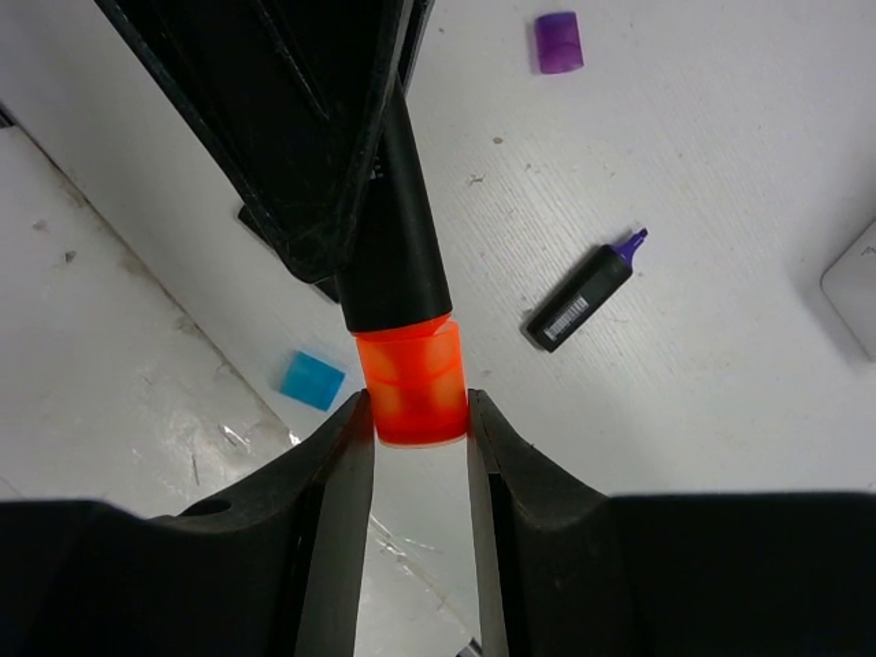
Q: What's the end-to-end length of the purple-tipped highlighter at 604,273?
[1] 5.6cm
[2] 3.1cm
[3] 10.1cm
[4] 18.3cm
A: 3
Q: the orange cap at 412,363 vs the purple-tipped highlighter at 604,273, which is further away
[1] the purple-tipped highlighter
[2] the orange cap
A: 1
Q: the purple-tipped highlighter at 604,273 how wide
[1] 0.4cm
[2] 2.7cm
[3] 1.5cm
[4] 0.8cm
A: 2
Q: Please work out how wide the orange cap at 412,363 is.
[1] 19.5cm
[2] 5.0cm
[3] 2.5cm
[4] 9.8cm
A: 3
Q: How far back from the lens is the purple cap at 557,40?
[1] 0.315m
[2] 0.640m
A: 1
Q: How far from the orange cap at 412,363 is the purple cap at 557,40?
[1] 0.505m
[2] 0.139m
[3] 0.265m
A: 3
